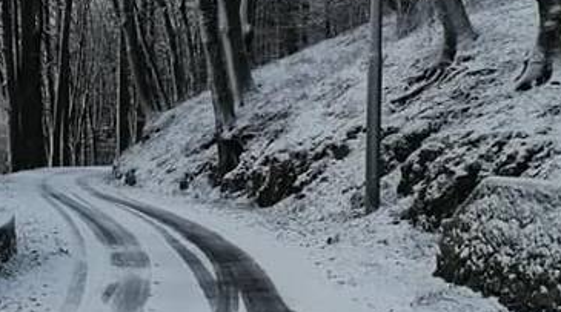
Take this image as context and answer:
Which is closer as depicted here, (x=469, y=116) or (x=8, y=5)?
(x=469, y=116)

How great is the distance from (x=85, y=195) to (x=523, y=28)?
11.8 metres

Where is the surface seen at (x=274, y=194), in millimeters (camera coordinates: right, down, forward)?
(-144, 821, 16298)

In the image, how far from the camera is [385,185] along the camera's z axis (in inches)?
512

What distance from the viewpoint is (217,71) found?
19.6m

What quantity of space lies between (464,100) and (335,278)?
487 centimetres

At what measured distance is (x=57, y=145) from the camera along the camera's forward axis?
35355mm

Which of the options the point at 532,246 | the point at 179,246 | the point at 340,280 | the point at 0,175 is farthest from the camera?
the point at 0,175

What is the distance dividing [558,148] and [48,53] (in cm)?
3400

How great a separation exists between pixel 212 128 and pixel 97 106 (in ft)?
101

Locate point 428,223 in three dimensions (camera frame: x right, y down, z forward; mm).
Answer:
(2017, 929, 10723)

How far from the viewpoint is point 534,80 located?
11.6 m

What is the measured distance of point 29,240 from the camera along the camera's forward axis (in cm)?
1198

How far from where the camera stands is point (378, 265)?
388 inches

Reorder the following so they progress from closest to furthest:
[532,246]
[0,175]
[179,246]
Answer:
[532,246] < [179,246] < [0,175]

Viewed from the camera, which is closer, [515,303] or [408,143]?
[515,303]

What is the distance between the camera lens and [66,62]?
31.6 m

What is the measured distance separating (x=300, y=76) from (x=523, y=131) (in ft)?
39.9

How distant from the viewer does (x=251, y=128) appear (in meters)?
19.5

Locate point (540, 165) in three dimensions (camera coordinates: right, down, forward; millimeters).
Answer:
(3128, 106, 9542)

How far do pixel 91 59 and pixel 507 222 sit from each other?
1702 inches

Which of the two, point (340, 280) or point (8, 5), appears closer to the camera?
point (340, 280)

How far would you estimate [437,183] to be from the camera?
1091 centimetres
